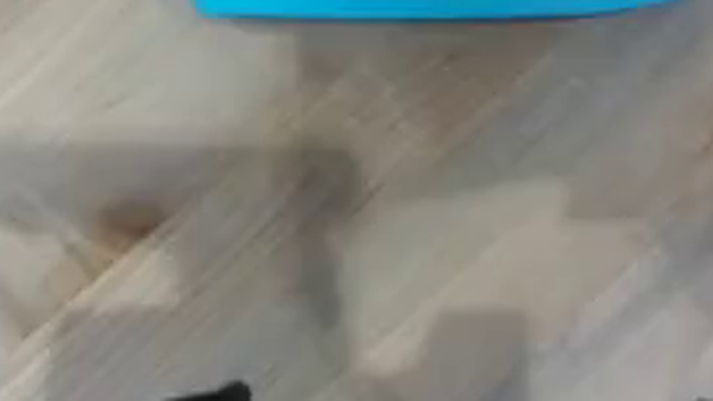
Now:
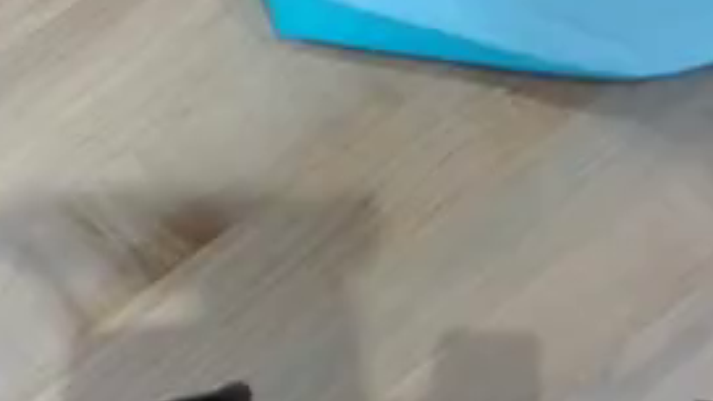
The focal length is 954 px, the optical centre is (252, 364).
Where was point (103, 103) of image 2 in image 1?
[27, 95]
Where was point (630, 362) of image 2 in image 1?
[586, 328]
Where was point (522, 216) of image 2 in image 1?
[469, 185]
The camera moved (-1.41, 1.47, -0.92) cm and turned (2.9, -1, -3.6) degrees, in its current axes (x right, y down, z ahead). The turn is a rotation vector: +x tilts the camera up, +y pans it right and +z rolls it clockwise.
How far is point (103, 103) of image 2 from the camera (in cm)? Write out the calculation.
In image 1: (27, 95)
Lens distortion: small
With the camera's turn undone = (27, 95) rotated by (-2.9, 1, 3.6) degrees = (63, 135)
Shift in x = 63 − 103 = -40 px
Pixels from centre = 63 − 252 = -189 px
Depth = (focal length × move right − pixels from centre × move ahead) ÷ shift = (954 × (-1.41) − (-189) × (-0.92)) ÷ (-40) = (-1345.14 − 173.88) ÷ (-40) = -1519.02 ÷ (-40) = 38.0 cm
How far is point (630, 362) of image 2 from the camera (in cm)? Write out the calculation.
In image 1: (586, 328)
Lens distortion: small
With the camera's turn undone = (586, 328) rotated by (-2.9, 1, 3.6) degrees = (605, 398)
Shift in y = 398 − 362 = 36 px
Pixels from centre = 398 − 364 = 34 px
Depth = (focal length × move down − pixels from centre × move ahead) ÷ shift = (954 × 1.47 − 34 × (-0.92)) ÷ 36 = (1402.38 − (-31.28)) ÷ 36 = 1433.66 ÷ 36 = 39.8 cm
